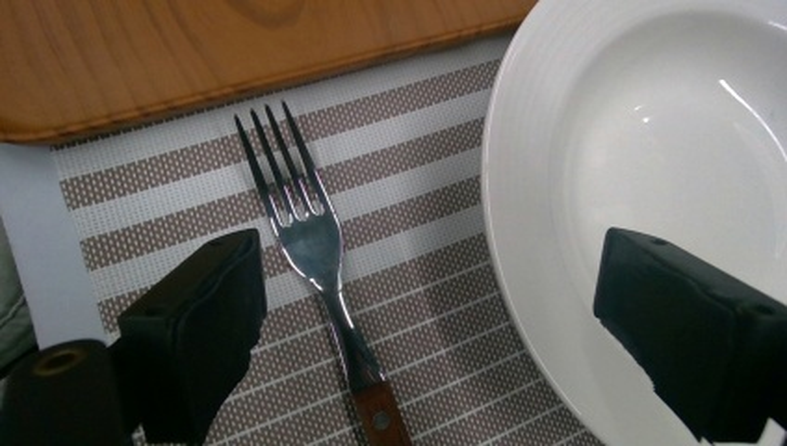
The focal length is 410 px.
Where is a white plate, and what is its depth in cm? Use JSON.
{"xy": [635, 138], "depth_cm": 17.4}
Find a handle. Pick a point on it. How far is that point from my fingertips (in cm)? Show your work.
Where the fingertips would meet: at (424, 246), depth: about 11.2 cm
Handle: at (375, 406), depth: about 14.5 cm
Forward = object depth - fingertip depth = 14.5 - 11.2 = 3.3 cm
Right of the fingertips: about -1.5 cm
Down from the fingertips: about 6.0 cm
Total distance = sqrt(forward^2 + right^2 + down^2) = sqrt(3.3^2 + (-1.5)^2 + 6.0^2) = 7.0 cm
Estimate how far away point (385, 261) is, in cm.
15.7
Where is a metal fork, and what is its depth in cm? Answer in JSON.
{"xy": [305, 223], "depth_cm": 15.2}
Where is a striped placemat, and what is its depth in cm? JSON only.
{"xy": [160, 192], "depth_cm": 14.6}
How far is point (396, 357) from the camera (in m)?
0.154
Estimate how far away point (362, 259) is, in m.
0.156
